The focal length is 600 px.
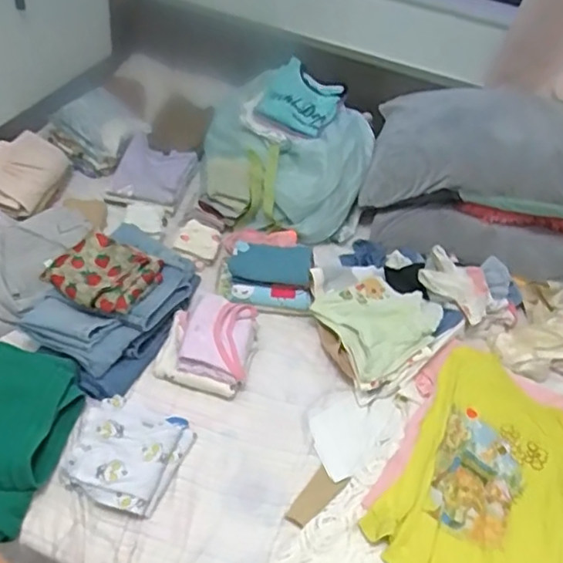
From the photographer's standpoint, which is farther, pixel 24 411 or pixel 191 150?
pixel 191 150

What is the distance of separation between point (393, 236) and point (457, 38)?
1.785ft

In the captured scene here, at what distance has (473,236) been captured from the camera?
131.7 cm

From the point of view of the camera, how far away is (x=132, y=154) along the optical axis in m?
1.511

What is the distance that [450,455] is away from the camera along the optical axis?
1036mm

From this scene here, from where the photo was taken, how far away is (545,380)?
118.8cm

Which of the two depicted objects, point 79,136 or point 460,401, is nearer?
point 460,401

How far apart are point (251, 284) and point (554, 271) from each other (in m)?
0.682

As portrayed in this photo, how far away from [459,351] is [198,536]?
1.968 ft

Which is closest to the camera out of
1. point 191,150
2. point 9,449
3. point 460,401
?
point 9,449

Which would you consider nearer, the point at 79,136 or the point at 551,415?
the point at 551,415

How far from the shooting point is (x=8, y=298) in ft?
3.691

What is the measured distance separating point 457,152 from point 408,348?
47.5cm

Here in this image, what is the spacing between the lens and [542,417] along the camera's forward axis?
3.641 feet

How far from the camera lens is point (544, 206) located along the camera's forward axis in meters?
1.266

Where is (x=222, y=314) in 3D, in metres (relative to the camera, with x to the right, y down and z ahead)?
(-0.113, 0.063, 1.143)

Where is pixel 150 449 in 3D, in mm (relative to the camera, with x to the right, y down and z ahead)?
(-212, 272, 969)

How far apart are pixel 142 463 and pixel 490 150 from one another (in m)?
0.931

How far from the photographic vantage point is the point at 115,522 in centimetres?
92.8

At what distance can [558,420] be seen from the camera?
110.3 centimetres

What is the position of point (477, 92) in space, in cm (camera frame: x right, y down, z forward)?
(48.0, -46.3, 146.6)

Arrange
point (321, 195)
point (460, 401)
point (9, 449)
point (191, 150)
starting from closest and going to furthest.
point (9, 449) < point (460, 401) < point (321, 195) < point (191, 150)

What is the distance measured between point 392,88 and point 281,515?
111.8 centimetres
